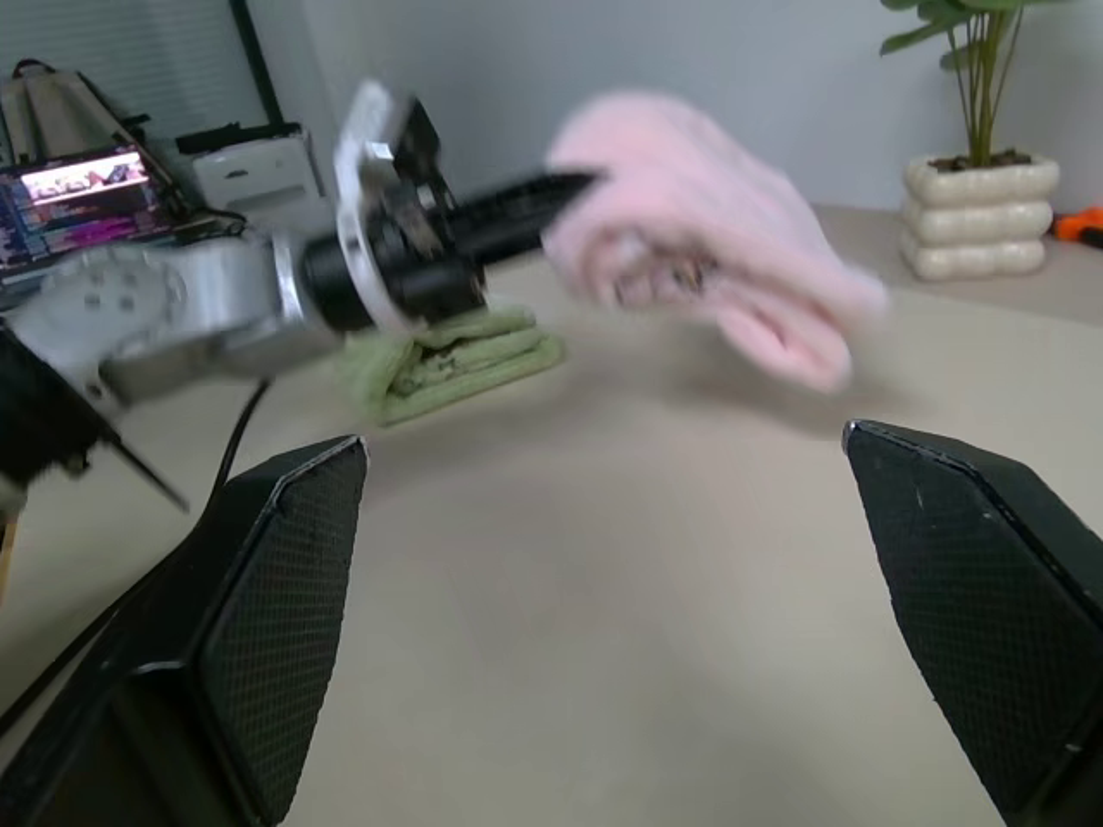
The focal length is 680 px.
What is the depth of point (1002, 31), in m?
0.457
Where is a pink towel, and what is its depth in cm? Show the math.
Pixel: (691, 224)
Opposite edges: (548, 164), (886, 303)
Size in the image = √((886 - 548)² + (303 - 164)²) = 365 px
Real size ≈ 15.9 cm
Depth = focal length · real size / size in the image = 680 · 15.9 / 365 = 29.6 cm
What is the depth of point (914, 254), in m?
0.530
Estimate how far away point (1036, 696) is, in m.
0.062
